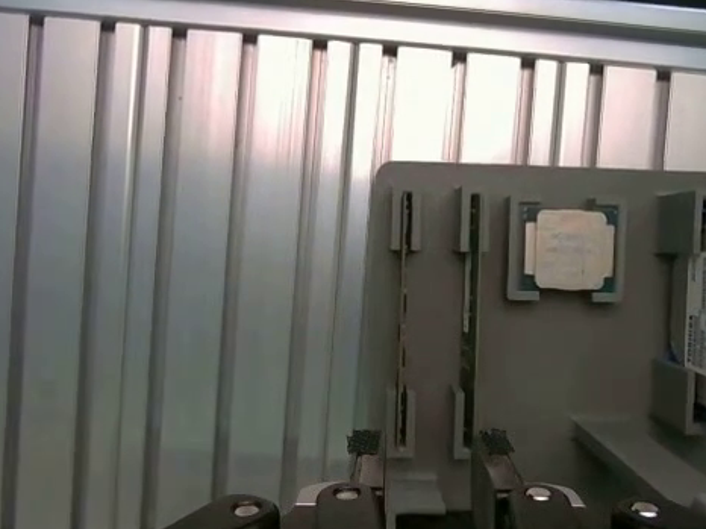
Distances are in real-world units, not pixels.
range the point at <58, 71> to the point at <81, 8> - 0.038 m
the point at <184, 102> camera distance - 0.344 m
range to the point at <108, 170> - 0.345 m
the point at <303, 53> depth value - 0.341 m
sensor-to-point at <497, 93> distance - 0.337 m
